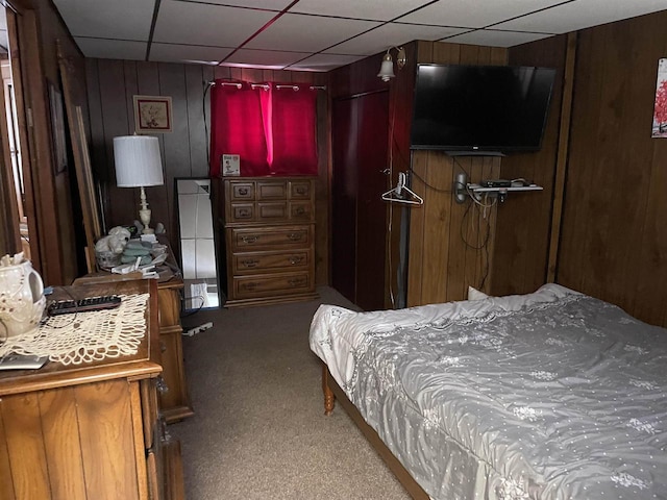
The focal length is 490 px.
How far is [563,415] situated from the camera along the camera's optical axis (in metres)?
1.64

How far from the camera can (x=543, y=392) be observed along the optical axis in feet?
5.90

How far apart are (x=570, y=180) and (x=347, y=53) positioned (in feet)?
6.42

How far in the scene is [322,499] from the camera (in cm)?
211

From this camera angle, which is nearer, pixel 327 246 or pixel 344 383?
pixel 344 383

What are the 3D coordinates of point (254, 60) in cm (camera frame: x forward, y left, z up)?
(431, 69, 166)

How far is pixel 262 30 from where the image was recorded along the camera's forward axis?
3137 mm

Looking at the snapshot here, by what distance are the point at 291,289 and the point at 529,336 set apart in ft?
9.19

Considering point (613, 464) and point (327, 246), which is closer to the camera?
point (613, 464)

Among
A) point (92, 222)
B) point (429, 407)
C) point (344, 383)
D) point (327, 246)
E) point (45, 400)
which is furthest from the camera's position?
point (327, 246)

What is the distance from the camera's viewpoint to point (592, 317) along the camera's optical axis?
2.62 m

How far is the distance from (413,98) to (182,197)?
236 cm

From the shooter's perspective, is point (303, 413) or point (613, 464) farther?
point (303, 413)

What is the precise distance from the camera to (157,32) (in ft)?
10.5

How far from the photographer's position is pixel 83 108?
152 inches

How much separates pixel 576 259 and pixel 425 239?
1.03m

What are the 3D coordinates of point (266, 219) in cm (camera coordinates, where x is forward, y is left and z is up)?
(461, 63, 29)

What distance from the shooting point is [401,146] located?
367cm

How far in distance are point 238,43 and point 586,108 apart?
2402 mm

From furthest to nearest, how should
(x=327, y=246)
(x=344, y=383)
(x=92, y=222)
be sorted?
(x=327, y=246), (x=92, y=222), (x=344, y=383)

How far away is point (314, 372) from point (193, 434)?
95cm

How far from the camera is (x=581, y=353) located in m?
2.17

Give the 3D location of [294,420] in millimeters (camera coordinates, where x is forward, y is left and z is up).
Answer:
(2727, 217, -947)
